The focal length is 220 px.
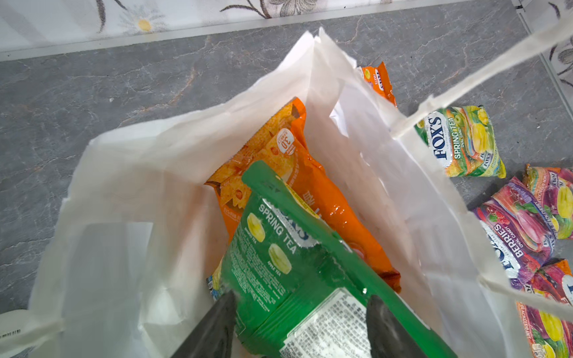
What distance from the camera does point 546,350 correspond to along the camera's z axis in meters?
0.304

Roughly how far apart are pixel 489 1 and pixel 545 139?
331 millimetres

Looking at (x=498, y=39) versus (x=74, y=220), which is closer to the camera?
(x=74, y=220)

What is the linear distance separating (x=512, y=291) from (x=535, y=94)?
1.961 feet

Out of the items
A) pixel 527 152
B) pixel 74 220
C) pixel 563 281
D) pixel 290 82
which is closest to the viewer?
pixel 74 220

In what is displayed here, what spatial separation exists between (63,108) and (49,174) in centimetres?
10.0

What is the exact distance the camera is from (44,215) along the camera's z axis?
0.338 m

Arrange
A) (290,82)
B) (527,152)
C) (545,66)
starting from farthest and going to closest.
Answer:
(545,66), (527,152), (290,82)

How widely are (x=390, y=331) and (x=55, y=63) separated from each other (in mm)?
565

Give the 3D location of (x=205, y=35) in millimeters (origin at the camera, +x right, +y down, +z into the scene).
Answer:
(-147, -247, 417)

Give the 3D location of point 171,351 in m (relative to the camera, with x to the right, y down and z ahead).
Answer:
(-0.068, 0.096, 0.137)

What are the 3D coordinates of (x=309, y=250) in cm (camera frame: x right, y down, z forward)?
(1.3, 3.5, 11.7)

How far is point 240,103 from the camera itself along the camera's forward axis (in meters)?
0.122

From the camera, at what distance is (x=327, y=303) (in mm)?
121

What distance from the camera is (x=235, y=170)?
21.2 centimetres

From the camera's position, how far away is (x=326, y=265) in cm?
11.3

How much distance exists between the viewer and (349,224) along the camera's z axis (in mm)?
145

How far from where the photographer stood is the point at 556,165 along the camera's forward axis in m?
0.407

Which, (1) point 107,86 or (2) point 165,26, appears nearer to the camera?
(1) point 107,86

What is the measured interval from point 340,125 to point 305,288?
0.319 feet

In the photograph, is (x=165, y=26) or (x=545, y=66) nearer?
(x=165, y=26)

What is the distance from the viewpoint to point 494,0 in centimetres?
49.2

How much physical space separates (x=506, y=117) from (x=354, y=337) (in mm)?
552
